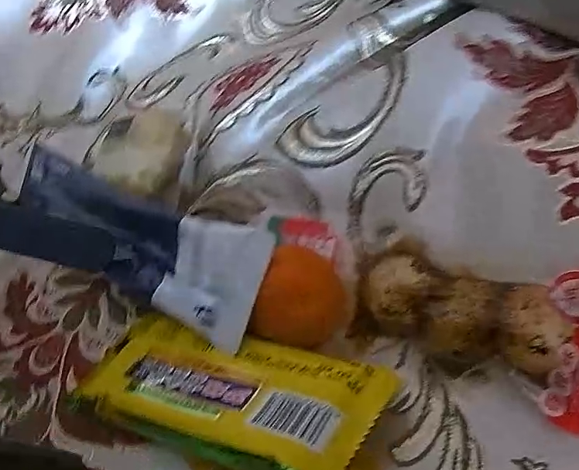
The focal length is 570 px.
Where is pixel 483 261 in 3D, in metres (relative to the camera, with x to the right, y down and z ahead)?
(0.068, 0.008, 0.197)

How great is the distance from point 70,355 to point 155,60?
0.191 meters

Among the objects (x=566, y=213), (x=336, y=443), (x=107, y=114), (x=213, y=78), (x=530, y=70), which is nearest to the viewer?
(x=336, y=443)

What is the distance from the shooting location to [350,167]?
225mm

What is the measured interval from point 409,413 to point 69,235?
0.141 metres

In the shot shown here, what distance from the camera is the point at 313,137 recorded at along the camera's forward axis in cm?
23.0

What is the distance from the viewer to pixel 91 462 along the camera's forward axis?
184mm

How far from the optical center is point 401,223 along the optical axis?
216 millimetres

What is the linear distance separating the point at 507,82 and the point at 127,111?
0.194 meters

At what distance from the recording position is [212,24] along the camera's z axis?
0.340 meters

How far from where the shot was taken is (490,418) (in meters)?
0.173

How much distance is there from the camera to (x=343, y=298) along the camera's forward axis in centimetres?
20.8

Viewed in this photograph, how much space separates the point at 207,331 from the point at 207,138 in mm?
90

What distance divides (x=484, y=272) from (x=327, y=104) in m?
0.094

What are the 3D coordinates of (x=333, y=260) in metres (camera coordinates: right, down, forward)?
(0.017, 0.010, 0.223)

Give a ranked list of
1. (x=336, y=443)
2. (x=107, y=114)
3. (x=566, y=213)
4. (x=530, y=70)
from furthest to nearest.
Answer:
(x=107, y=114) → (x=530, y=70) → (x=566, y=213) → (x=336, y=443)

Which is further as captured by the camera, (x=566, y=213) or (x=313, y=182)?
(x=313, y=182)

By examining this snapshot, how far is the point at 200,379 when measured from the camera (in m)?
0.190

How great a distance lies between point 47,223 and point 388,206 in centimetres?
12.9

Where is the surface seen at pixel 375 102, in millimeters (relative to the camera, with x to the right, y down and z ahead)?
(33, -54, 227)

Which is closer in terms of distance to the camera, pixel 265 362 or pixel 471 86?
pixel 265 362

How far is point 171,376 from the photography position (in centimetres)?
19.4

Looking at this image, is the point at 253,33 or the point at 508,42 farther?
the point at 253,33
